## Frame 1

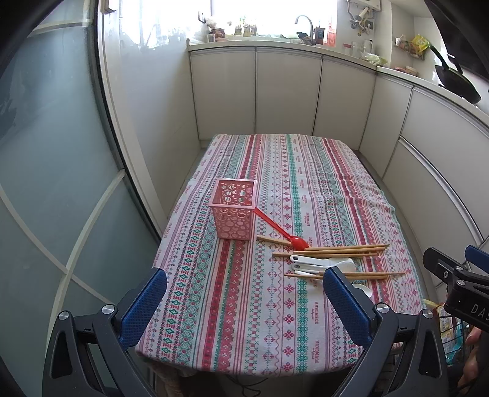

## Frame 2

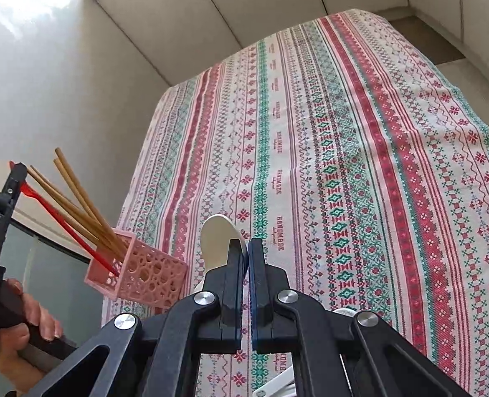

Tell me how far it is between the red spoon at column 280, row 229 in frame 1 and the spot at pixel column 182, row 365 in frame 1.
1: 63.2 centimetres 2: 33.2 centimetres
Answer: 2
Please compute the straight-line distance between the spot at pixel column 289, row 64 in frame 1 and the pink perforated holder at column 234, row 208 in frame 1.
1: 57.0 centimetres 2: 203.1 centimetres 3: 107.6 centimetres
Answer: 3
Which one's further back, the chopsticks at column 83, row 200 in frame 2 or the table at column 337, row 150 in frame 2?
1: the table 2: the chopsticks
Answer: 1
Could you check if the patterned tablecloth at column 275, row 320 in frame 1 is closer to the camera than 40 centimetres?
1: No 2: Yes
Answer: 2
